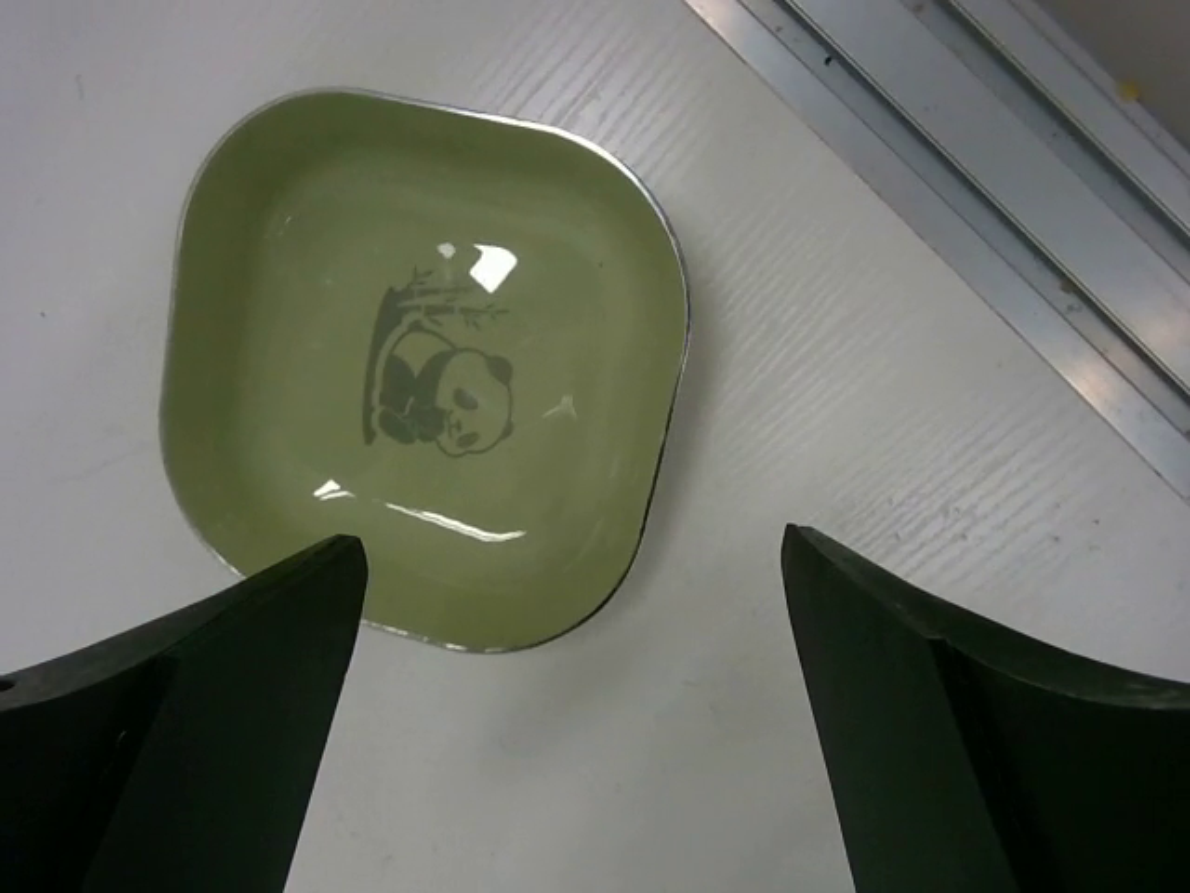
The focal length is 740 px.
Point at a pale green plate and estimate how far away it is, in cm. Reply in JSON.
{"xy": [428, 333], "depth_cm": 22.8}
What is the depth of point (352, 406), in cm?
23.5
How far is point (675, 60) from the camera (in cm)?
20.7
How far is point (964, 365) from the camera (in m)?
0.211
